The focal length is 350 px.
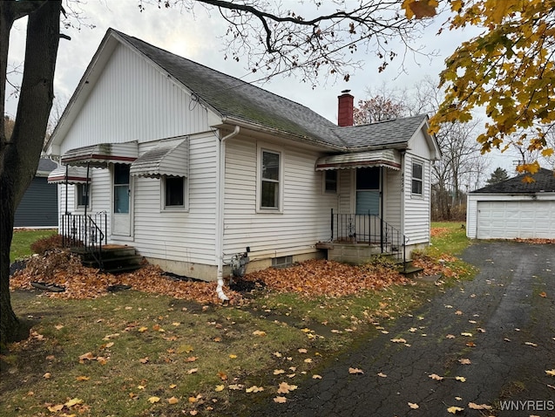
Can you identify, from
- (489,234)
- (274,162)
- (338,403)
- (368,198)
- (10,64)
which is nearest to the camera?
(338,403)

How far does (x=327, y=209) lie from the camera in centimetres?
1159

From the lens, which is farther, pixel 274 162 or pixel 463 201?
pixel 463 201

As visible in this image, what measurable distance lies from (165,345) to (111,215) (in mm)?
7000

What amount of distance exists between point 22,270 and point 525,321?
11.1 m

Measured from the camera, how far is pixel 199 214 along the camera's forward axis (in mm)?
8307

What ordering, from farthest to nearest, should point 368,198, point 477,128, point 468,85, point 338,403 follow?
point 477,128 → point 368,198 → point 468,85 → point 338,403

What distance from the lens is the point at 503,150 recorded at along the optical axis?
14.5 feet

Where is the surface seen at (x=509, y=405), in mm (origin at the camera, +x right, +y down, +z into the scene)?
(2197, 1862, 3324)

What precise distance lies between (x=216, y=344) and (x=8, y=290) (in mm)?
2758

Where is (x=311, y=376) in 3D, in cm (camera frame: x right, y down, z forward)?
(37, 185, 387)

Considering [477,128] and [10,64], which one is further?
[477,128]

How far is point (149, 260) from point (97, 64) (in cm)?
586

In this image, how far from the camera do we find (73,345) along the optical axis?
456cm

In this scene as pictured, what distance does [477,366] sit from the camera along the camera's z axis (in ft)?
13.7

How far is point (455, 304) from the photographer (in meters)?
7.07

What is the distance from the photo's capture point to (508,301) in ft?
24.1

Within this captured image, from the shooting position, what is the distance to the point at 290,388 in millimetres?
3580

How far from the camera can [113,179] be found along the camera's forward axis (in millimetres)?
10498

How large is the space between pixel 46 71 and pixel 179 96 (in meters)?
3.74

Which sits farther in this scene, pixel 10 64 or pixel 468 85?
pixel 10 64

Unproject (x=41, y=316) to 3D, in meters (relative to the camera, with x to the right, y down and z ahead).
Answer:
(-3.83, 1.74, 5.69)

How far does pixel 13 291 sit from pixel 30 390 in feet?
16.8
